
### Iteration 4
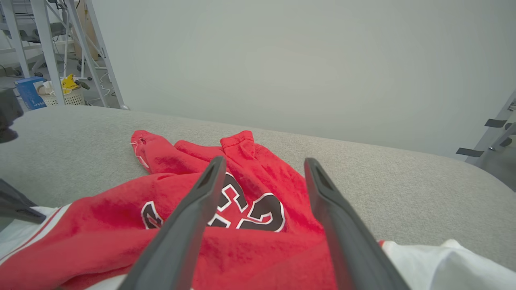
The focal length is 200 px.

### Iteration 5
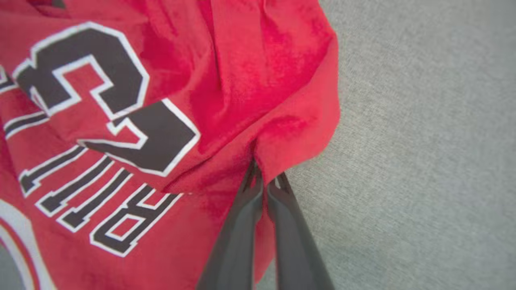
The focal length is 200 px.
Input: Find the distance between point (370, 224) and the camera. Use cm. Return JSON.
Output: {"answer_cm": 12.7}
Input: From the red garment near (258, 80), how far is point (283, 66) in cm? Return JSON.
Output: {"answer_cm": 2.0}
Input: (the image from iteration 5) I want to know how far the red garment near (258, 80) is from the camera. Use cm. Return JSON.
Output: {"answer_cm": 12.4}
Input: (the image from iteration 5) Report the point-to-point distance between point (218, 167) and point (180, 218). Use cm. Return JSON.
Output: {"answer_cm": 4.3}
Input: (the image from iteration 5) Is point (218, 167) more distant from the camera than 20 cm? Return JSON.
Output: {"answer": false}
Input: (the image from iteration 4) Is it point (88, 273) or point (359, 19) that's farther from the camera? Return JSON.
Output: {"answer": "point (359, 19)"}
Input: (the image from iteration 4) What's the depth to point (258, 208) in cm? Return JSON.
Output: {"answer_cm": 21.0}
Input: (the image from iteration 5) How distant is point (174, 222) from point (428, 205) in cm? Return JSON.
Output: {"answer_cm": 16.4}
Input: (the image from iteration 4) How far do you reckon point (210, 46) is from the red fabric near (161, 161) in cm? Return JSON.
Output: {"answer_cm": 44.2}
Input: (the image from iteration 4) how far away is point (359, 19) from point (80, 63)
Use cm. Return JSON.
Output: {"answer_cm": 284.7}
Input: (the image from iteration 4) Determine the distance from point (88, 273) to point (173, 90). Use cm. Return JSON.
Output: {"answer_cm": 63.4}
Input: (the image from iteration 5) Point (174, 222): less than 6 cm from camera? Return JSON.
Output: {"answer": false}
